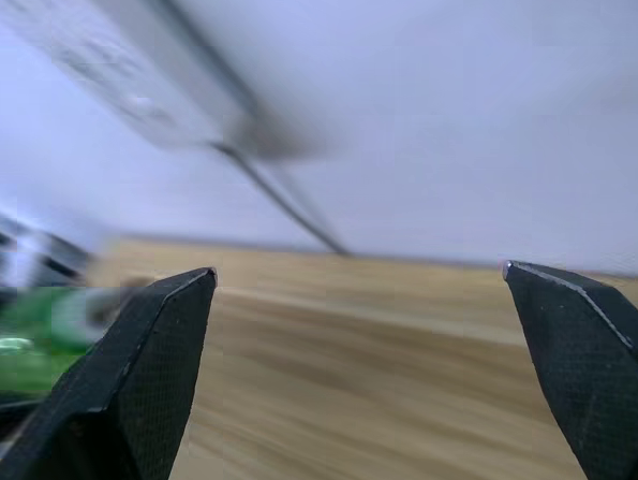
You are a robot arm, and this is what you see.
(1) How far do you reckon pixel (x=622, y=431) is from pixel (x=167, y=103)?
A. 222 millimetres
B. 454 millimetres
Solution: A
(2) Calculate the distance from pixel (x=54, y=5) to pixel (x=135, y=10).
A. 25 millimetres
B. 37 millimetres
Solution: B
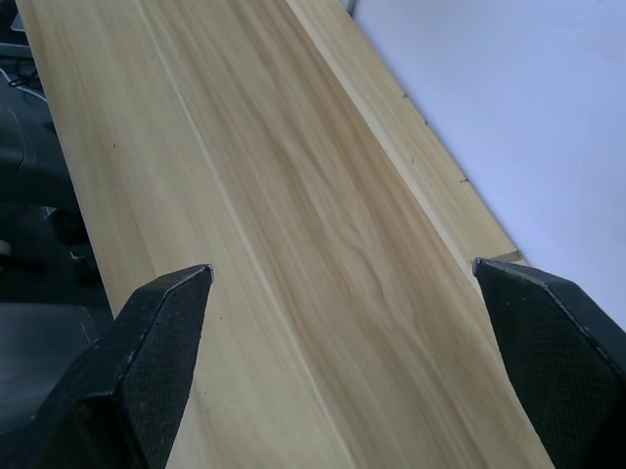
(3) How far do you reckon pixel (x=268, y=266) is from pixel (x=324, y=134)?
A. 252 millimetres
B. 466 millimetres
C. 136 millimetres
Solution: C
(4) Calculate the distance from pixel (x=340, y=379) to pixel (x=618, y=369).
A. 27 millimetres
B. 110 millimetres
C. 222 millimetres
D. 54 millimetres
Solution: C
